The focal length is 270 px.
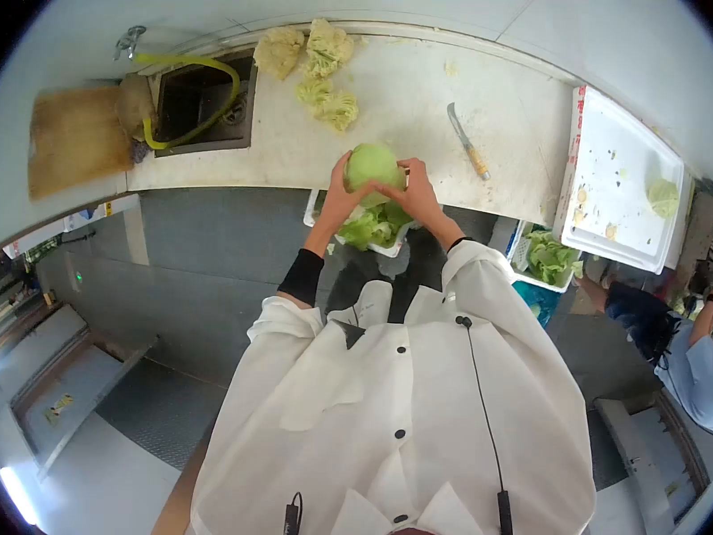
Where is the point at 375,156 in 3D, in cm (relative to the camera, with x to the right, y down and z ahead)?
(3.6, -22.1, 51.7)

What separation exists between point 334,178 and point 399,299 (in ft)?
0.910

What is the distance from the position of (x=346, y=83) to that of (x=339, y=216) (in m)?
0.347

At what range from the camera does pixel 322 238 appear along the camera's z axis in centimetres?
48.7

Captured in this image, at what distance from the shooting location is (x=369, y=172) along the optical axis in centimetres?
50.5

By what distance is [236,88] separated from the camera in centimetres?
68.3

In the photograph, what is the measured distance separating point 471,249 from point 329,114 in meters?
0.423

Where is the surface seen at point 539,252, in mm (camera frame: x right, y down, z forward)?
(897, -81, 1128)

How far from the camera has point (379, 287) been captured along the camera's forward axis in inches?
23.46

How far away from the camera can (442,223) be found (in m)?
0.466

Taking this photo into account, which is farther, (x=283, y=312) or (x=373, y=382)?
(x=283, y=312)

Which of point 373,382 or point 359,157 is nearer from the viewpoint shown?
point 373,382

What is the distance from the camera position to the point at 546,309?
4.440 feet

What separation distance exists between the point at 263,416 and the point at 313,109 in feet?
1.825

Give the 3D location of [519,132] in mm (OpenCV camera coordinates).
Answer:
(406, -346, 540)

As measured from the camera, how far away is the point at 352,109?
534 mm

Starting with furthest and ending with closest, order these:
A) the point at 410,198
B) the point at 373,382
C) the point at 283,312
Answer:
1. the point at 410,198
2. the point at 283,312
3. the point at 373,382

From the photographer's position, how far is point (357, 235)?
110.6 cm

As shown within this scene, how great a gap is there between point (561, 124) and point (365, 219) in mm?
807

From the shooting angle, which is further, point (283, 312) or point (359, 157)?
point (359, 157)

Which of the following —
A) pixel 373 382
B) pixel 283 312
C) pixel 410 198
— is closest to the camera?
pixel 373 382

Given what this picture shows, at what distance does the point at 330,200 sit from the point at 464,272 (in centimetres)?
27.4

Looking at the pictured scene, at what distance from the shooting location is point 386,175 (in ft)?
1.655
